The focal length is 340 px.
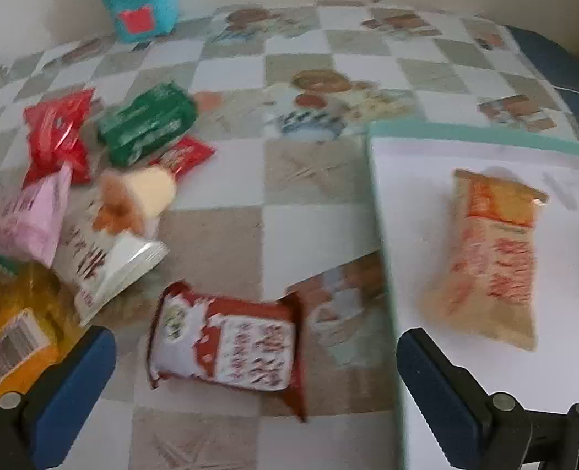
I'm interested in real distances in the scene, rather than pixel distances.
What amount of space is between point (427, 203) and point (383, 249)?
2.64 inches

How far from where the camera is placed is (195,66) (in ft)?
0.98

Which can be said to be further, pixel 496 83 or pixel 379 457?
pixel 496 83

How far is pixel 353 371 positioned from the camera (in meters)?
0.16

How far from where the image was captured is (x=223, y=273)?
7.40 inches

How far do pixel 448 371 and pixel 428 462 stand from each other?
0.09 metres

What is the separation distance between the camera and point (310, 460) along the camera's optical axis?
0.14 m

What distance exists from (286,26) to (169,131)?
21.4 cm

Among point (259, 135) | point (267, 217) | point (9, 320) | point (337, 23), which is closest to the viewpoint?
point (9, 320)

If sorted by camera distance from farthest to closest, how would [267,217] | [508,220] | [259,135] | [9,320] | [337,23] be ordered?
[337,23] > [259,135] > [267,217] > [508,220] > [9,320]

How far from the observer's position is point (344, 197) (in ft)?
0.70

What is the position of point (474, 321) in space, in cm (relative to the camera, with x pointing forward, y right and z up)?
(14.5, 9.2, -4.2)

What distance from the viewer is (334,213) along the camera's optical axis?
20.8 cm

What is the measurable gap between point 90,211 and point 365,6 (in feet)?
1.35

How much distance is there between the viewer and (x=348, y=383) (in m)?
0.16

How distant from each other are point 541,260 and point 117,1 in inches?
18.91

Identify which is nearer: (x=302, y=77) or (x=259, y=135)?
(x=259, y=135)

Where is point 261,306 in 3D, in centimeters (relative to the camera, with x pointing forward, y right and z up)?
(15.2, -1.3, -3.3)

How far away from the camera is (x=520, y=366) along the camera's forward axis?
0.501 feet

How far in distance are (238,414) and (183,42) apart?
373 millimetres

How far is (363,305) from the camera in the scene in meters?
0.18

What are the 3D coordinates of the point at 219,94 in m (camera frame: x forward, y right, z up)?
(0.271, -0.059, 0.122)

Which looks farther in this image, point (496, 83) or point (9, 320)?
point (496, 83)
